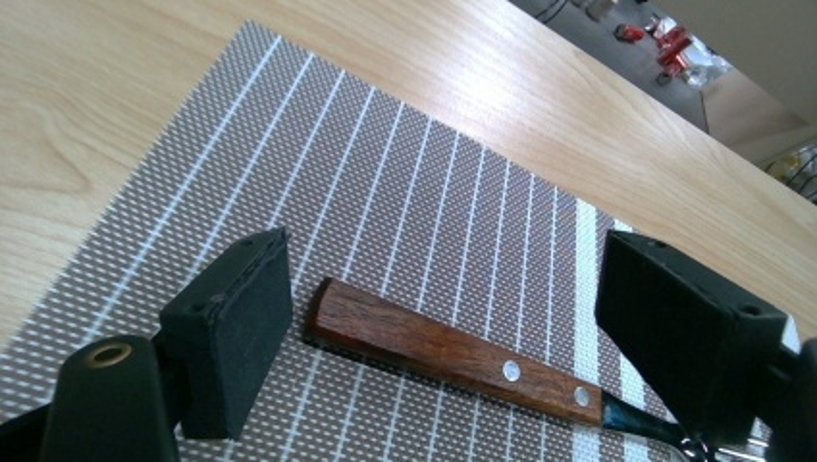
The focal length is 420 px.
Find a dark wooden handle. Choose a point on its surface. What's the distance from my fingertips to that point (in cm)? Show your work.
Where the fingertips would meet: pixel (444, 259), depth ≈ 11.4 cm
Dark wooden handle: pixel (355, 322), depth ≈ 11.2 cm
Ahead = object depth - fingertip depth = 11.2 - 11.4 = -0.2 cm
Right of the fingertips ≈ -2.4 cm
Down from the fingertips ≈ 1.7 cm
Total distance = sqrt(ahead^2 + right^2 + down^2) = sqrt((-0.2)^2 + (-2.4)^2 + 1.7^2) = 2.9 cm
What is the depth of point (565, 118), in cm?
21.3
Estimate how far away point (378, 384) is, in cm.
11.8
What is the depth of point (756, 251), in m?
0.24
